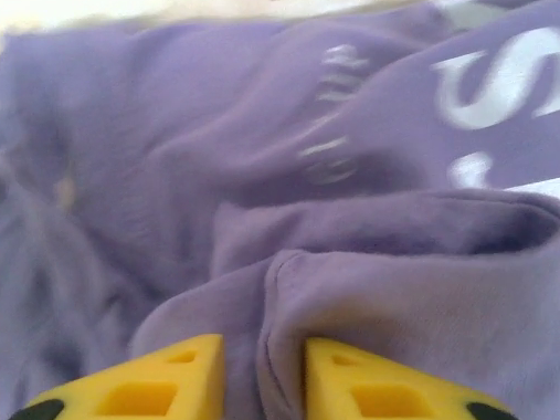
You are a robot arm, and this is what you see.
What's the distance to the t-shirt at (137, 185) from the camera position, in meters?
0.150 m
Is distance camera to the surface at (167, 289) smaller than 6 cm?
no
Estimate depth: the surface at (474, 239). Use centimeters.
10.2 cm
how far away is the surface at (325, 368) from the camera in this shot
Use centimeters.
7.6 cm
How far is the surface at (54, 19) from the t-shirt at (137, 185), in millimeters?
109 mm
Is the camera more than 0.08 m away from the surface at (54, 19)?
yes
